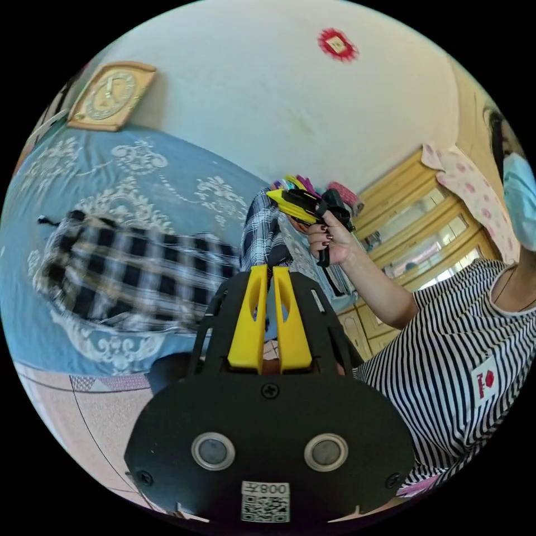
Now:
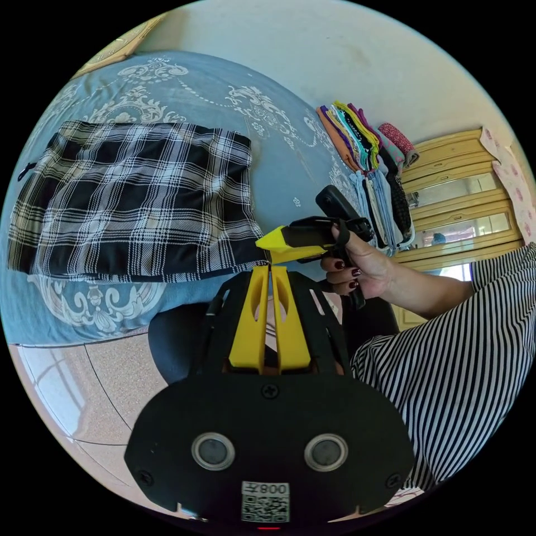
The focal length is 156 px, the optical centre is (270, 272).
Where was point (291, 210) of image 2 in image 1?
hidden
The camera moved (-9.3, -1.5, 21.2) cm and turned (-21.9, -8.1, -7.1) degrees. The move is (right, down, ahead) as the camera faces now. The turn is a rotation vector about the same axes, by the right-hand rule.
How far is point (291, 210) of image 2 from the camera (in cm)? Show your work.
In image 1: hidden, so can't triangulate
Depth by eye ~ 40.4 cm
